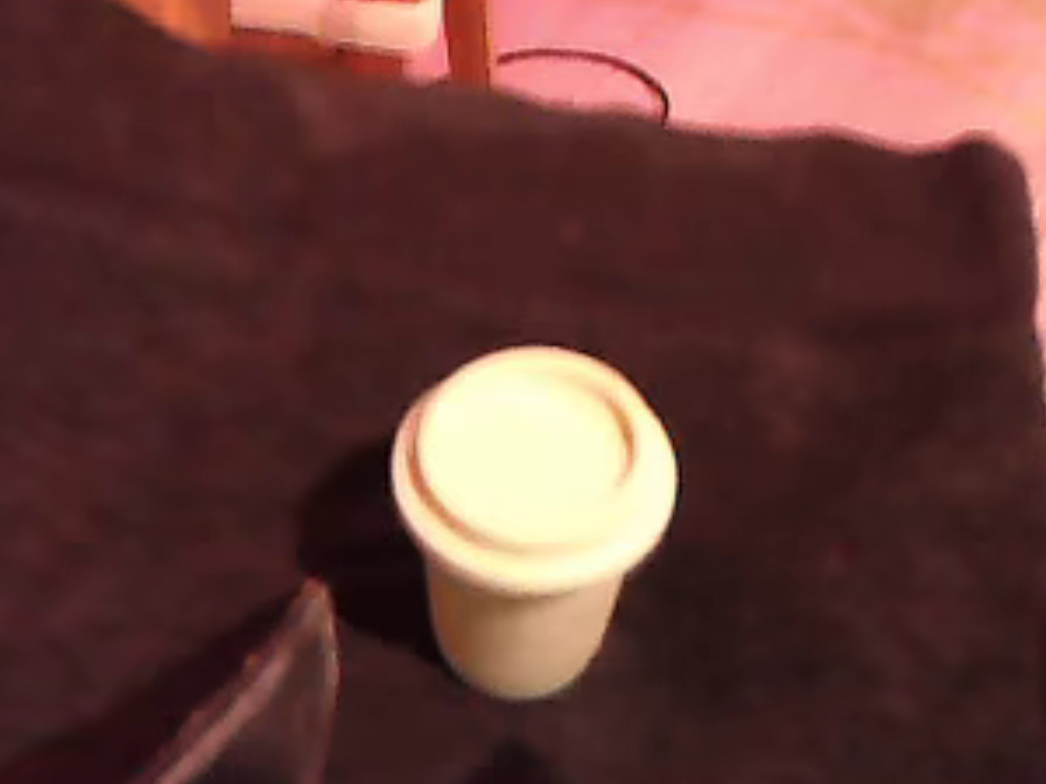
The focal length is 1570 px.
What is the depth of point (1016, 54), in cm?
165.7
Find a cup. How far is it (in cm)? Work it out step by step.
Location: (529, 456)
Endpoints: (498, 351), (589, 664)
Apparent size = sqrt((589 - 498)^2 + (664 - 351)^2) = 326 px
Actual size ≈ 4.5 cm
Depth = focal length * actual size / apparent size = 1570 * 4.5 / 326 = 21.7 cm
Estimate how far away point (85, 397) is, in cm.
24.6
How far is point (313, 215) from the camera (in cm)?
28.1
